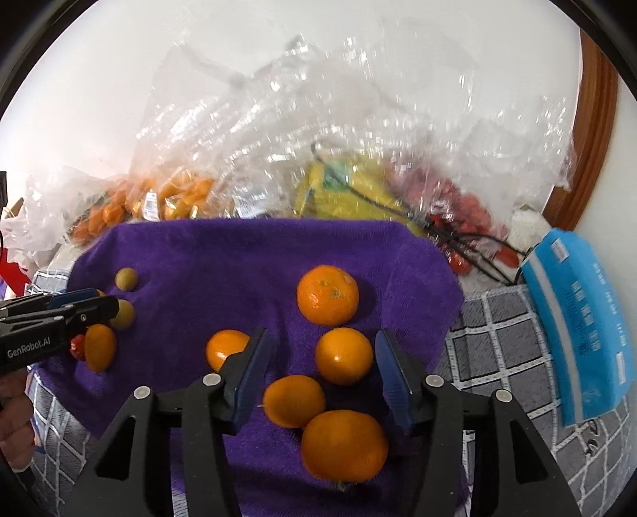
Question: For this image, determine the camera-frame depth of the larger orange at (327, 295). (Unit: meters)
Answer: 0.155 meters.

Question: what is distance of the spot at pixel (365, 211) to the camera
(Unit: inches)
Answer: 8.3 inches.

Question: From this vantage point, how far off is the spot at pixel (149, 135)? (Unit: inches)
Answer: 8.6 inches.

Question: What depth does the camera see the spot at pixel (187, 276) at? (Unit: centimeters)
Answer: 20.4 centimeters.

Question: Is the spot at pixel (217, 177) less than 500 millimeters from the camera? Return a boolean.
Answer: True

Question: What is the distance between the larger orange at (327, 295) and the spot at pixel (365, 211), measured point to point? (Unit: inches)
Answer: 3.7 inches.

